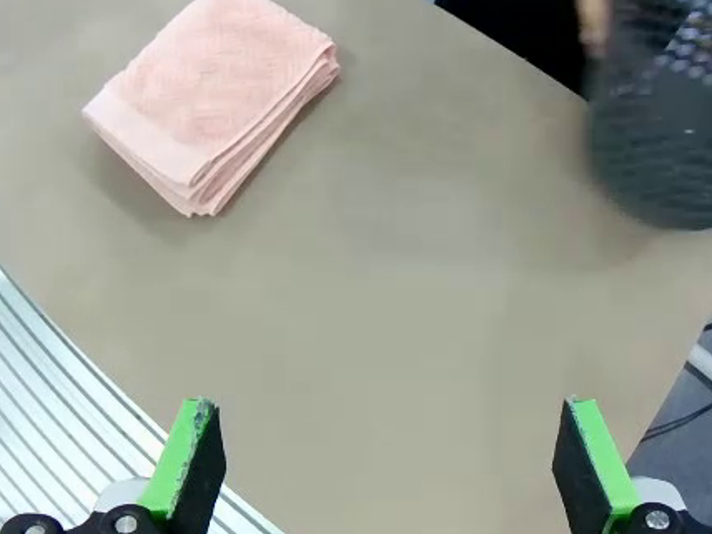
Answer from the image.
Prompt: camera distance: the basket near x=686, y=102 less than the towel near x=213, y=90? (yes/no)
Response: Yes.

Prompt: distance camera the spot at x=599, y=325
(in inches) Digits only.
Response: 23.9

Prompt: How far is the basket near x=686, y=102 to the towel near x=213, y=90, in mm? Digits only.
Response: 480

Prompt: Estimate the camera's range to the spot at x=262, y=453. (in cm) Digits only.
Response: 58.2

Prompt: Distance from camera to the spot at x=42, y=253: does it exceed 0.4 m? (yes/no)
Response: Yes.

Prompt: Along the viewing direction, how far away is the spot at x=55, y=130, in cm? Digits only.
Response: 68.7

